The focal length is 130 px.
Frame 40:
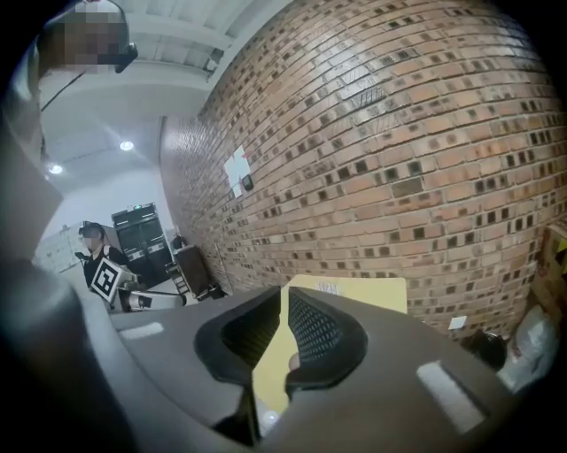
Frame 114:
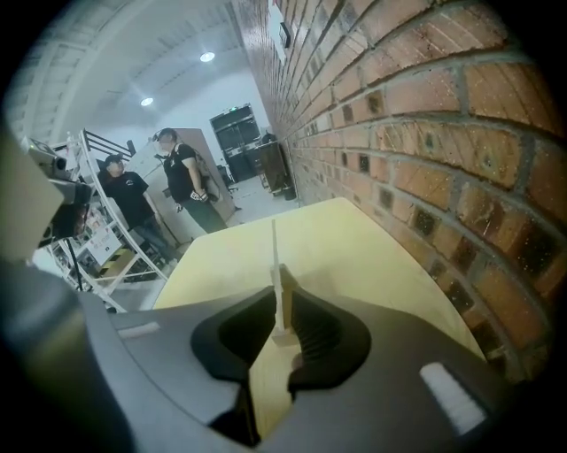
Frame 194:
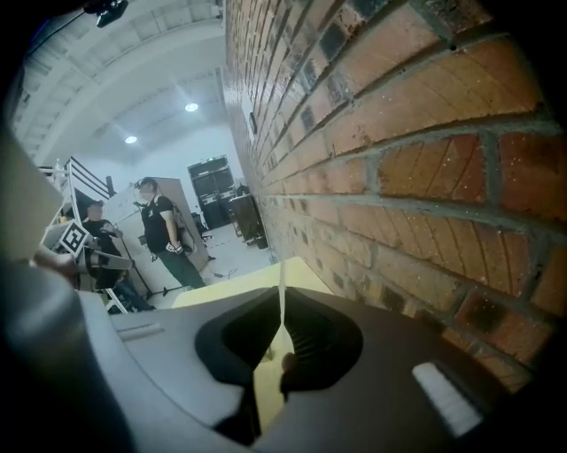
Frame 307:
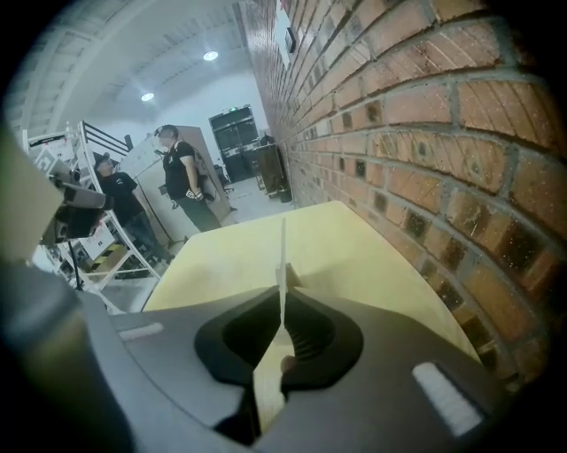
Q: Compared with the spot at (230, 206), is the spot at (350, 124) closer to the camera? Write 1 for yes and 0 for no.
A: 1
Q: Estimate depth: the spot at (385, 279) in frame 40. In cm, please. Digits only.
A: 49.0
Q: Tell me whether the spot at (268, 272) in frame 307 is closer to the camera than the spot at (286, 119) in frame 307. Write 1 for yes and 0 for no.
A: 1
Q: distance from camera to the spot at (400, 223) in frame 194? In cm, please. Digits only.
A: 11.9
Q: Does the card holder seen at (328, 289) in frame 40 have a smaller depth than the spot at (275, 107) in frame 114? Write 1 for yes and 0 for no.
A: 1
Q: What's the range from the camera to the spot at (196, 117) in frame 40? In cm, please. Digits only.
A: 114.9
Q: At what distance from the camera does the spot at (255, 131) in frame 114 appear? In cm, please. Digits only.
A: 438.7
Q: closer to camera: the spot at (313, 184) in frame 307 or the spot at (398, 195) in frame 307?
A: spot at (398, 195) in frame 307
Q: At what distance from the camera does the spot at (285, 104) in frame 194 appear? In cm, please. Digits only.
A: 25.6
